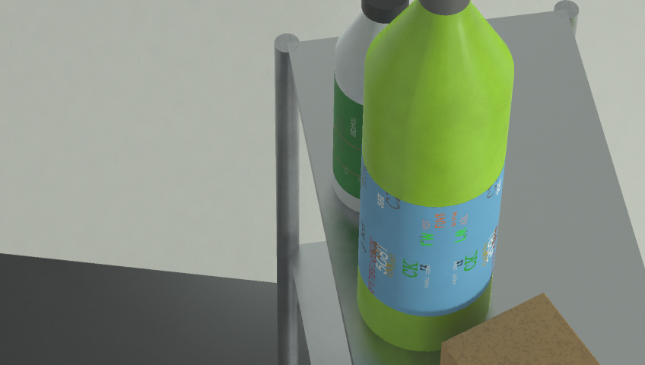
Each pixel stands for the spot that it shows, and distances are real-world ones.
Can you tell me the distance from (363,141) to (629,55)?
1.922 metres

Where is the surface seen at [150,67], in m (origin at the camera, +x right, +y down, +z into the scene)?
(-0.233, -0.156, 3.356)

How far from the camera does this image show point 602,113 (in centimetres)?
331.2

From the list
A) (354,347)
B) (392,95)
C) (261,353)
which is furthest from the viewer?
(261,353)

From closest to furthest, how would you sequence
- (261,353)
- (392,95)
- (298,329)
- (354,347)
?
(392,95) < (354,347) < (298,329) < (261,353)

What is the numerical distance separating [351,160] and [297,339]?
44.8 centimetres

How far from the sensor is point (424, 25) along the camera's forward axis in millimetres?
1406

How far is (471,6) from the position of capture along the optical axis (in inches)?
55.69

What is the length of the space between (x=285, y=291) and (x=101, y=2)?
1.491 m

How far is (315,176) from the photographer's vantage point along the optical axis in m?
1.699

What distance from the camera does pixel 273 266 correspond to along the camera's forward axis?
315.3cm

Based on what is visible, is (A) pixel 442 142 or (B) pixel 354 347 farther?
(B) pixel 354 347

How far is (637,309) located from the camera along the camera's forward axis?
163.3 centimetres

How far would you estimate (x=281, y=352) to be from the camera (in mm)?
2073

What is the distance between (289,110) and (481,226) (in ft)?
1.081

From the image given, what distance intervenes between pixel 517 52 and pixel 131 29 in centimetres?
168.1

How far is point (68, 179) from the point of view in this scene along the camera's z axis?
323.7cm

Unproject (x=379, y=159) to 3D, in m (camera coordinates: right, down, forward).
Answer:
(0.034, -0.014, 1.479)

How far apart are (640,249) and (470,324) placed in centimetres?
159.9

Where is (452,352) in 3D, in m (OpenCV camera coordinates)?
(0.082, 0.107, 1.554)

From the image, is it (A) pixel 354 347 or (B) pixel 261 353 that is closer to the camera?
(A) pixel 354 347

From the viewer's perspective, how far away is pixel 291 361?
2.081 m

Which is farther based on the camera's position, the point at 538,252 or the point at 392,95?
the point at 538,252
